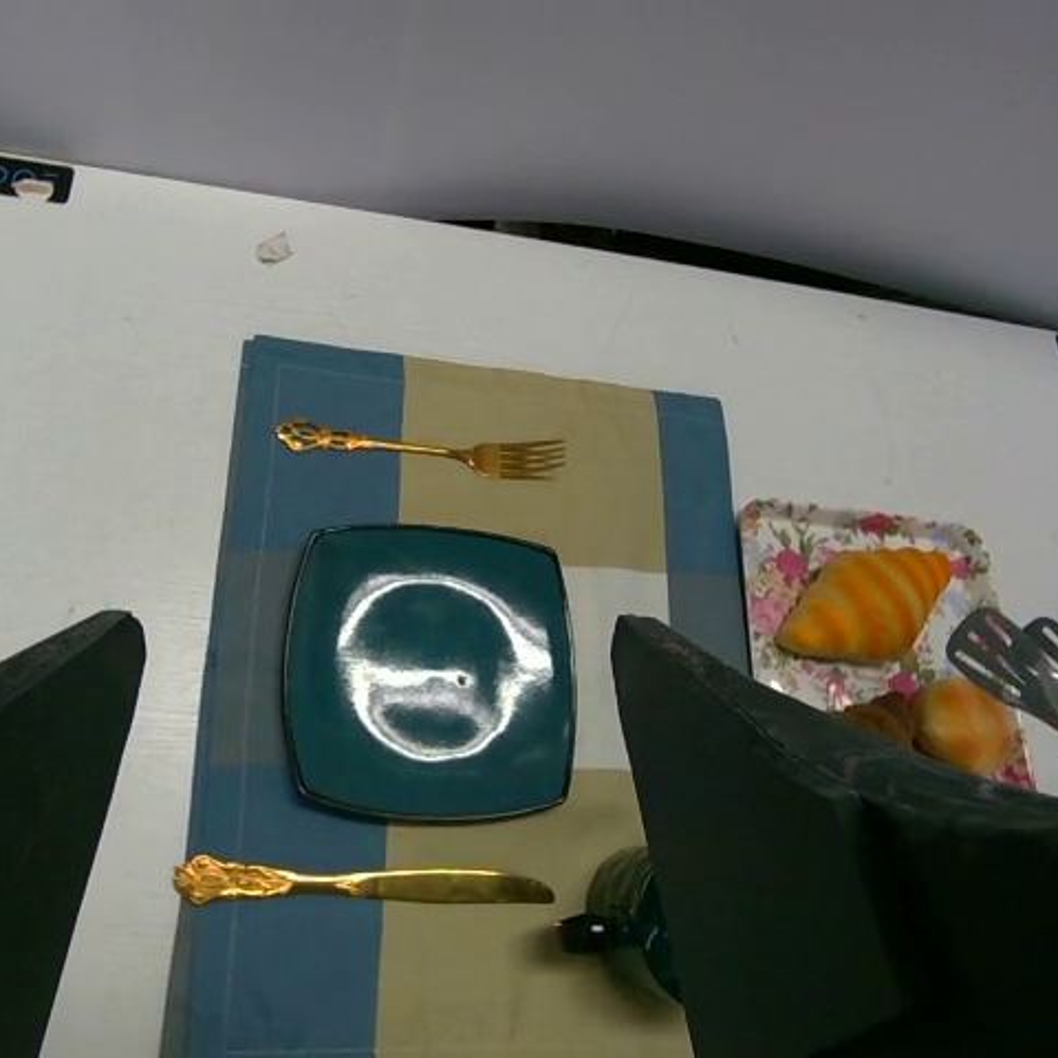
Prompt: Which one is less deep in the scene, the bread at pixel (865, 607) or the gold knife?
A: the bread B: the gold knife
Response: B

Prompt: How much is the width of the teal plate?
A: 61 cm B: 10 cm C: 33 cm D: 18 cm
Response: D

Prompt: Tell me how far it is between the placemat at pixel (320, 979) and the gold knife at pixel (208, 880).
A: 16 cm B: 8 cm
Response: B

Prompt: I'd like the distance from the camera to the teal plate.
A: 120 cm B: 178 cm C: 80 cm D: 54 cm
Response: D

